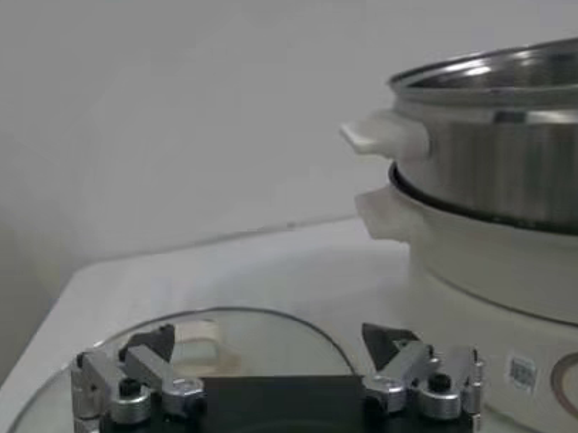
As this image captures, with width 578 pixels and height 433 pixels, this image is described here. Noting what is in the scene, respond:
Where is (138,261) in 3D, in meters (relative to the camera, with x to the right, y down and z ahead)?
(-0.215, 0.064, 0.647)

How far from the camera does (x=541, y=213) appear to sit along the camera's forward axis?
0.252 m

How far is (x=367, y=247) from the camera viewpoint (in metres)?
0.607

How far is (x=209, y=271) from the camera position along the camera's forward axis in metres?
0.591

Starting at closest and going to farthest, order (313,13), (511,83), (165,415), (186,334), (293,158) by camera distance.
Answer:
(165,415), (186,334), (511,83), (313,13), (293,158)

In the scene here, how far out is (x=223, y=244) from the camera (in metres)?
0.666

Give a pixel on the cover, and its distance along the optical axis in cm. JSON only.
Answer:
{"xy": [215, 338], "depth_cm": 34.2}

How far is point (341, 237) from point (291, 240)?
0.068 meters

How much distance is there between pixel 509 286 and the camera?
0.284 meters

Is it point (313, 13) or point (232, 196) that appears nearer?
point (313, 13)

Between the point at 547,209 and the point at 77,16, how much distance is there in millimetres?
564

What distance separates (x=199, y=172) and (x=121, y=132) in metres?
0.119

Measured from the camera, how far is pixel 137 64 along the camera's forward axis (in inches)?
23.37

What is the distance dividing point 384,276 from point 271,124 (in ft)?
0.860

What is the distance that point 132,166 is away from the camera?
0.633m

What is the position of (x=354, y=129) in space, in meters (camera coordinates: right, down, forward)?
(0.045, -0.061, 0.333)

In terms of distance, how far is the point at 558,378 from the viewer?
0.913ft

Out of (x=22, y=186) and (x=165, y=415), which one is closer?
(x=165, y=415)

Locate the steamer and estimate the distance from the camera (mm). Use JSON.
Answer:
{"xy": [554, 142], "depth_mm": 235}
